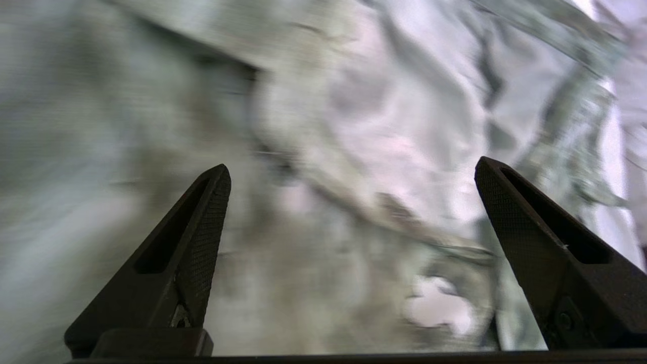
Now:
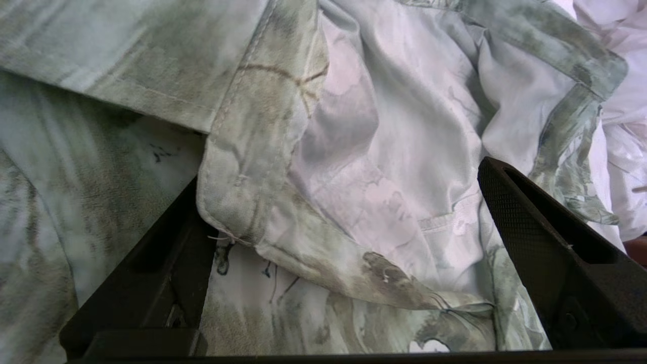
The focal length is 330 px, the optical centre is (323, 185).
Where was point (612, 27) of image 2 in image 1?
[636, 25]
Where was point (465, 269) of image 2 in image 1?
[469, 222]
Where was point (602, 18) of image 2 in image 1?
[627, 17]
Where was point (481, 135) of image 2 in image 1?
[487, 109]
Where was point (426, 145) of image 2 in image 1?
[437, 112]
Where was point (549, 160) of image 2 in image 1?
[553, 133]
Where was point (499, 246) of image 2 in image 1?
hidden
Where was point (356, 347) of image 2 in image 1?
[370, 267]
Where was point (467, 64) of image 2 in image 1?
[476, 45]
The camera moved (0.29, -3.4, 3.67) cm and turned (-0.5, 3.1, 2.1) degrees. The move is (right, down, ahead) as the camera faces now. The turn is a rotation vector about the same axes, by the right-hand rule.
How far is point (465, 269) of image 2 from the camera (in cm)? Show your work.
In image 1: (469, 222)
Lens distortion: small
With the camera's turn undone = (469, 222) rotated by (0.5, -3.1, -2.1) degrees = (449, 213)
Disparity in y = 213 − 269 = -56 px
Pixels from centre = 213 − 185 = 28 px
Depth = (focal length × move down − pixels from centre × move ahead) / disparity = (330 × (-3.4) − 28 × 3.67) / (-56) = (-1122 − 102.76) / (-56) = -1224.76 / (-56) = 21.9 cm
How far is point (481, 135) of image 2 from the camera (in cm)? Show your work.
In image 1: (487, 109)
Lens distortion: small
With the camera's turn undone = (487, 109) rotated by (0.5, -3.1, -2.1) degrees = (463, 102)
Disparity in y = 102 − 135 = -33 px
Pixels from centre = 102 − 185 = -83 px
Depth = (focal length × move down − pixels from centre × move ahead) / disparity = (330 × (-3.4) − (-83) × 3.67) / (-33) = (-1122 − (-304.61)) / (-33) = -817.39 / (-33) = 24.8 cm
